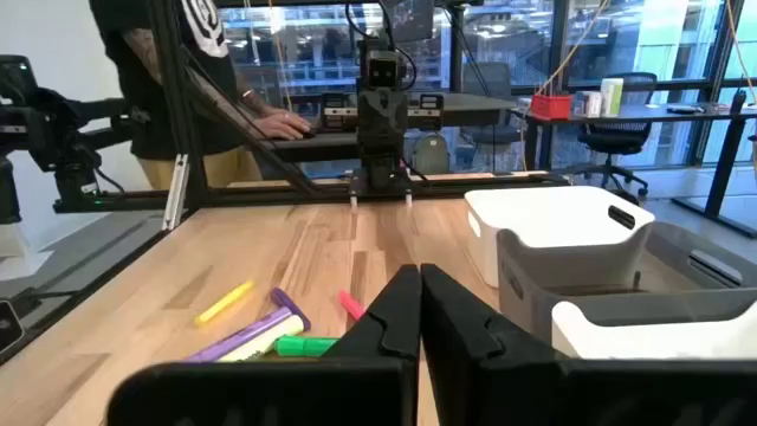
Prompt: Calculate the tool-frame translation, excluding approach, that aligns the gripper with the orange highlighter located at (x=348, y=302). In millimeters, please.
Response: 52 millimeters to the left; 189 millimeters down.

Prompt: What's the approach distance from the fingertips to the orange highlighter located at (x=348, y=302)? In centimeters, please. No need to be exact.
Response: 27 centimeters.

